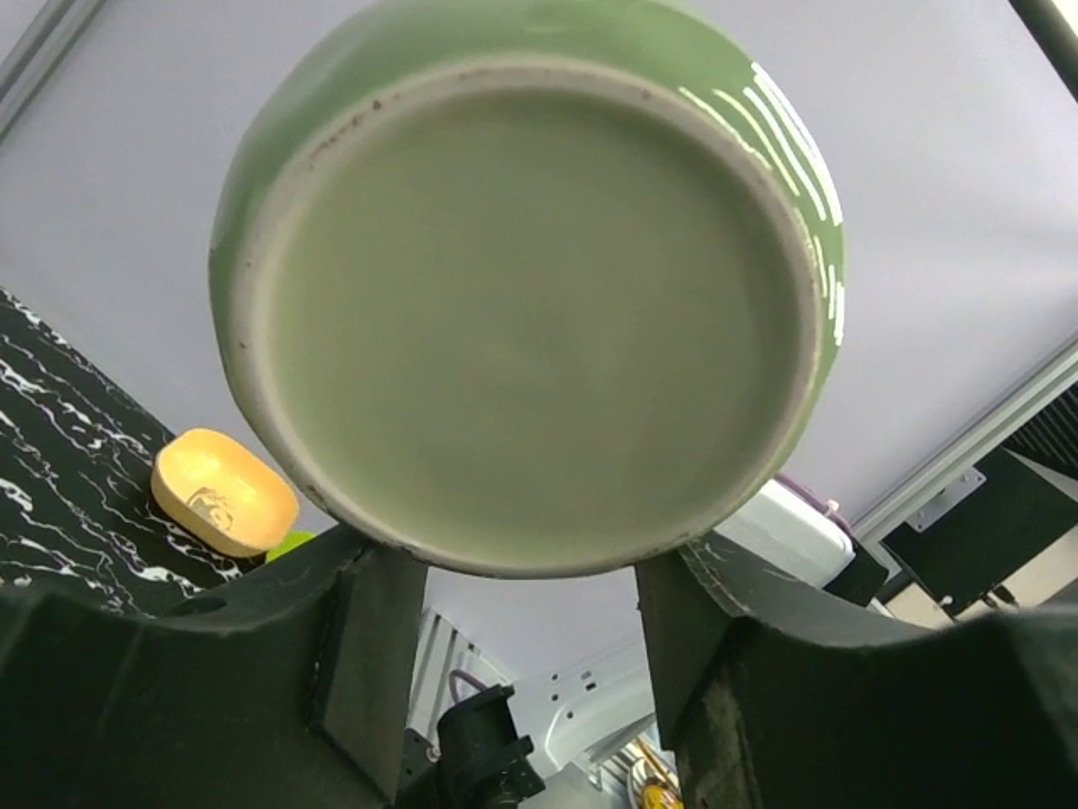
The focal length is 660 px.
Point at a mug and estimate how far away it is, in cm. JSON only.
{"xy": [526, 257], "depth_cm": 7.5}
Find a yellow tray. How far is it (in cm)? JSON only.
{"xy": [208, 481], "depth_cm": 68.2}
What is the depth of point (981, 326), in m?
0.763
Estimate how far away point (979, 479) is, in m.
0.885
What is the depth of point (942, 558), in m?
0.883
